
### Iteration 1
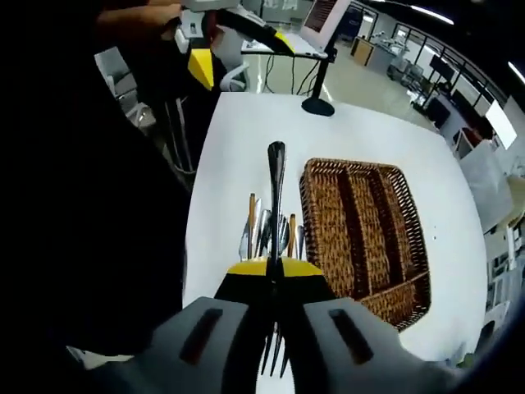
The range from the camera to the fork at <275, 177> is 14.7 cm.

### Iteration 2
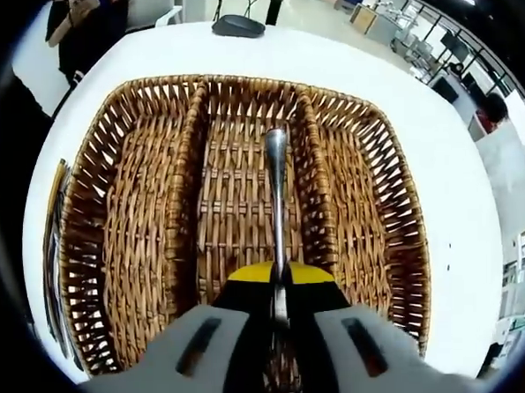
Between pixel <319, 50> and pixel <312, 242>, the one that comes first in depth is pixel <312, 242>.
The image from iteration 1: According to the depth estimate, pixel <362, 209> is 31.9 cm from the camera.

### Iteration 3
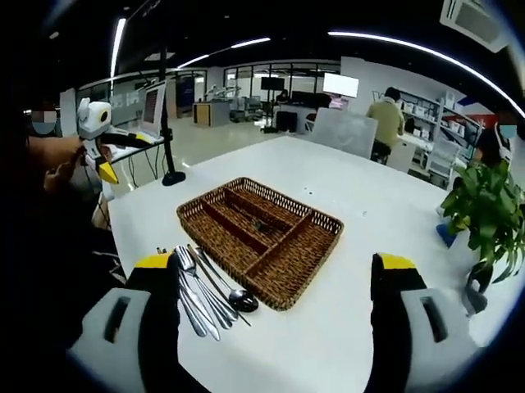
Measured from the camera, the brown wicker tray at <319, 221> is 44.1 cm away.
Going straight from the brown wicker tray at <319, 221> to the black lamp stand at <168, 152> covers 79.1 cm.
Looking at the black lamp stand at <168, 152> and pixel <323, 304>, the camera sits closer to pixel <323, 304>.
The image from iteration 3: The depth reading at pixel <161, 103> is 54.6 cm.
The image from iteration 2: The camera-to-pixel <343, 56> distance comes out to 26.4 cm.
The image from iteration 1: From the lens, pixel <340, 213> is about 30.9 cm away.
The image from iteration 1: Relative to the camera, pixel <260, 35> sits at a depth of 18.6 cm.
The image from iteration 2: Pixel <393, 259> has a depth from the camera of 13.0 cm.
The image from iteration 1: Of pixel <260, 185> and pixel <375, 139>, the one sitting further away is pixel <375, 139>.
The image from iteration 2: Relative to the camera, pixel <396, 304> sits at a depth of 11.5 cm.
